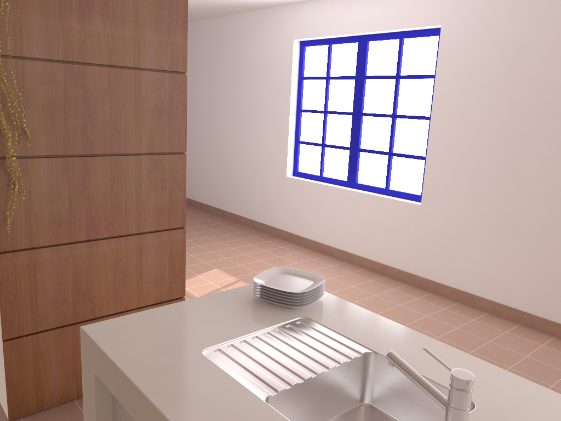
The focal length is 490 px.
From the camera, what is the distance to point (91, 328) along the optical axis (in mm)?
1427

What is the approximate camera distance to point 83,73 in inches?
83.7

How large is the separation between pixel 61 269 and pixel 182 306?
3.01 ft

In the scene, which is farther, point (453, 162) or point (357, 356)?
point (453, 162)

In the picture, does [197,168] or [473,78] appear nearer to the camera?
[473,78]

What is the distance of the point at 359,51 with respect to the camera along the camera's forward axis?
179 inches

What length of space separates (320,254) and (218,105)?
2480 millimetres

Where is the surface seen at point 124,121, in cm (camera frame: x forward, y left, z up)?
(229, 73, 42)

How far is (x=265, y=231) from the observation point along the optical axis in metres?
5.70

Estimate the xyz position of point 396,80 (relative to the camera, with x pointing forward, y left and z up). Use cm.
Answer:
(427, -102, 114)

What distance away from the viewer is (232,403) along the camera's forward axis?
1.10m

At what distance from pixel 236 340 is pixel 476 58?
10.2ft

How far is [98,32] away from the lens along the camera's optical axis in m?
2.14

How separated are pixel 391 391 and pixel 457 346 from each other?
2020 millimetres

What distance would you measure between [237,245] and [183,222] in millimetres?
2550

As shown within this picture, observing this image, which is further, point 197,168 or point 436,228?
point 197,168

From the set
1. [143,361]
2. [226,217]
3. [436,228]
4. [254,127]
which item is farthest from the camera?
[226,217]

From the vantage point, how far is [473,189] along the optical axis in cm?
373

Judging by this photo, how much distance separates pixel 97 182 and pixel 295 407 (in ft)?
4.92

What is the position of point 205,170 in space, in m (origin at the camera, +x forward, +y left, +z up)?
(6.59, 1.01, 0.54)

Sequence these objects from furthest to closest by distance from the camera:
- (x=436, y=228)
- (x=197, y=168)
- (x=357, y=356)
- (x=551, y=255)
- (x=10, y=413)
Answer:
(x=197, y=168)
(x=436, y=228)
(x=551, y=255)
(x=10, y=413)
(x=357, y=356)

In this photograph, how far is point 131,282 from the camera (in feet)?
8.10

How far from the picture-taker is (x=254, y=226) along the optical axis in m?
5.87
